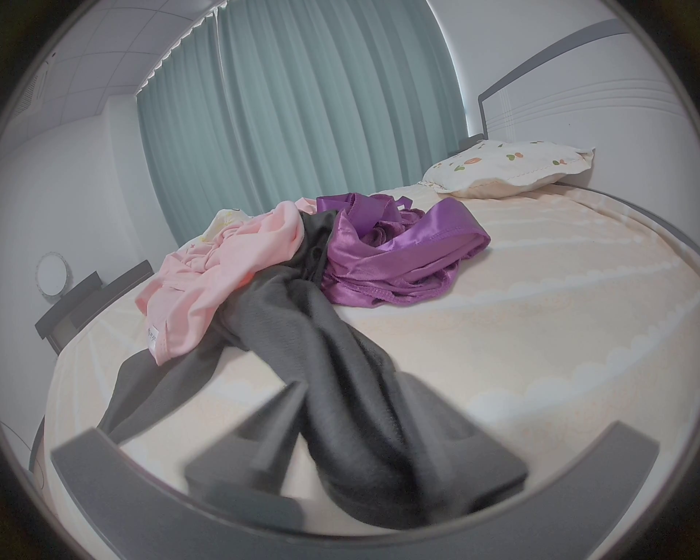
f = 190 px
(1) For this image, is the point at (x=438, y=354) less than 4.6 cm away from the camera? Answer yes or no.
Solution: no
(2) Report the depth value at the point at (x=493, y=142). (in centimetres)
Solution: ~57.5 cm
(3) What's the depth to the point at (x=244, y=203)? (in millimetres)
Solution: ~1555 mm
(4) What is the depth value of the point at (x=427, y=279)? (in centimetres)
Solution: ~13.8 cm
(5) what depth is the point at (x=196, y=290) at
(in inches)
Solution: ~5.0 in
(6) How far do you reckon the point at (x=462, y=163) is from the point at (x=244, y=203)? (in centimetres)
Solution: ~176.1 cm
